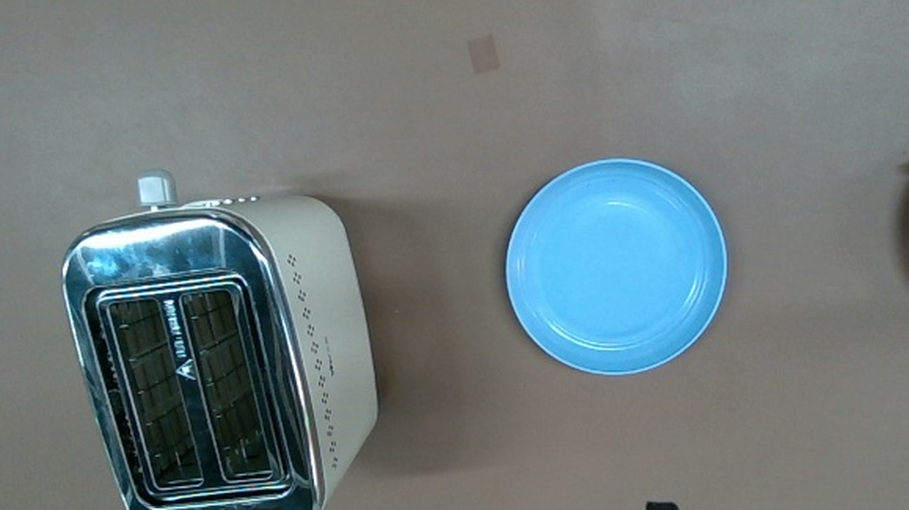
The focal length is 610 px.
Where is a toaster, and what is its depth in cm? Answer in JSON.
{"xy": [217, 322], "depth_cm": 43.4}
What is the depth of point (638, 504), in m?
0.622
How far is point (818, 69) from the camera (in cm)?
53.3
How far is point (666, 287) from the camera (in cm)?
56.6
